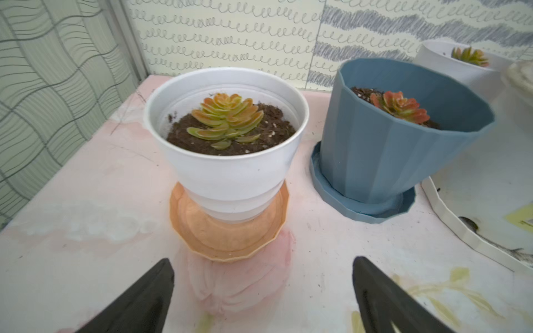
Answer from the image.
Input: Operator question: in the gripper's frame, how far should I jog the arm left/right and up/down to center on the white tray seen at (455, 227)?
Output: 22.8cm to the right, 7.6cm down
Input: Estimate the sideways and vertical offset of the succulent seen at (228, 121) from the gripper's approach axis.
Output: 2.9cm to the left, 4.5cm up
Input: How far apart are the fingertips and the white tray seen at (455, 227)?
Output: about 26.0cm
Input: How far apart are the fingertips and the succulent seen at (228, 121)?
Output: about 10.8cm
